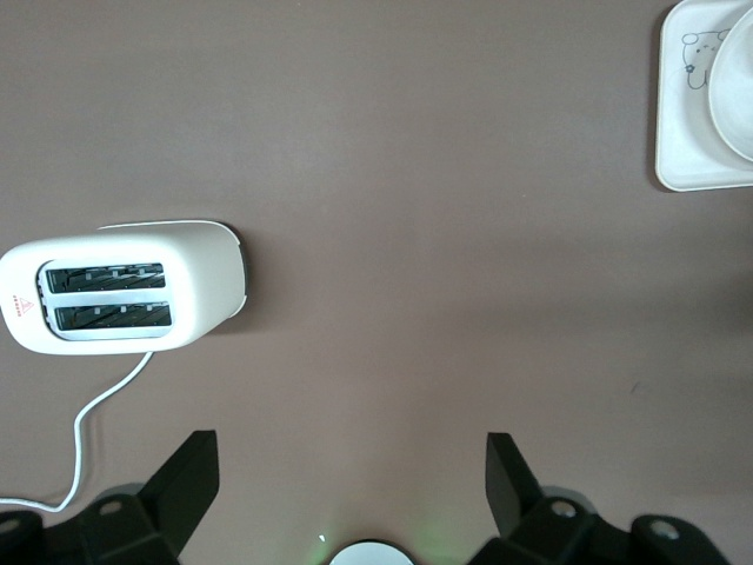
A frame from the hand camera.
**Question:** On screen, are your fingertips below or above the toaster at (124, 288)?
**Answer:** below

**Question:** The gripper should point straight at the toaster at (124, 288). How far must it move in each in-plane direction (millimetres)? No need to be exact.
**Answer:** left by 266 millimeters / up by 32 millimeters

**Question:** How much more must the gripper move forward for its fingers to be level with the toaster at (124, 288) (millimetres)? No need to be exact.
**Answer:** 328 millimeters

